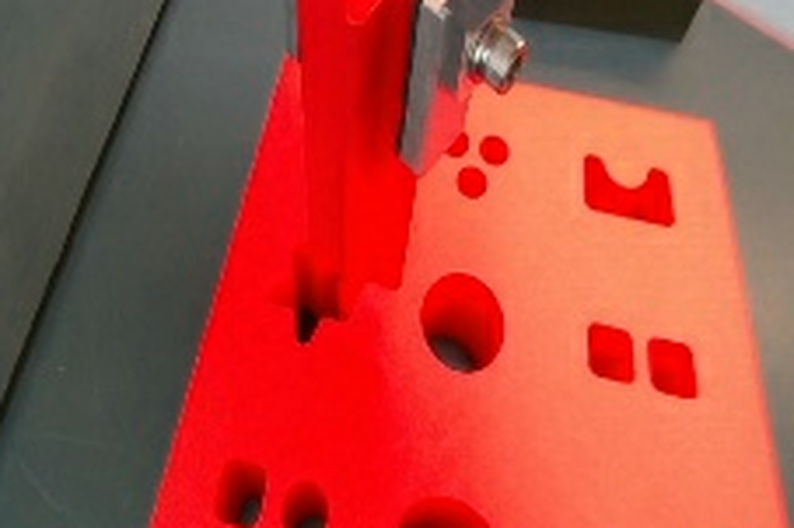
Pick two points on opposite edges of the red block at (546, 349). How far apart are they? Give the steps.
Physical size: about 22.9 cm
Edges: (204, 349), (750, 349)
Apparent size = 750 - 204 = 546 px
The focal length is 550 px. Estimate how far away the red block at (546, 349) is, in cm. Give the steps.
Depth = focal length * physical size / apparent size = 550 * 22.9 / 546 = 23.1 cm
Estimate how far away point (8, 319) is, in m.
0.27
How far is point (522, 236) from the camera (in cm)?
25.3
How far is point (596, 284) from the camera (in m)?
0.24
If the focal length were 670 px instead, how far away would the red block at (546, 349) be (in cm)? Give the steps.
Depth = focal length * physical size / apparent size = 670 * 22.9 / 546 = 28.1 cm
